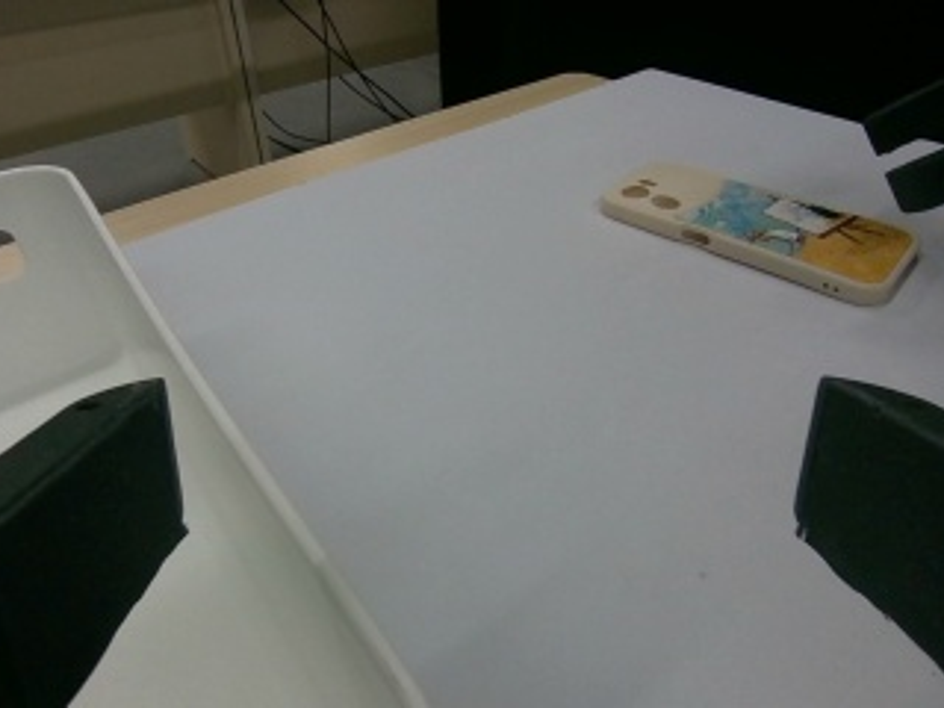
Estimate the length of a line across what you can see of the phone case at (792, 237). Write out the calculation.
Physical size ≈ 16.6 cm
Edges: (622, 181), (905, 275)
Apparent size = √((905 - 622)² + (275 - 181)²) = 298 px
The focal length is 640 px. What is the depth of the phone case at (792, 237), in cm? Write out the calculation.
Distance = focal length · physical size / apparent size = 640 · 16.6 / 298 = 35.7 cm
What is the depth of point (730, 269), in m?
0.360
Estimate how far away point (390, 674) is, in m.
0.101
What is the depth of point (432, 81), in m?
2.630
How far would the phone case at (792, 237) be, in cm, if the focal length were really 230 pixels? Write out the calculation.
Distance = focal length · physical size / apparent size = 230 · 16.6 / 298 = 12.8 cm
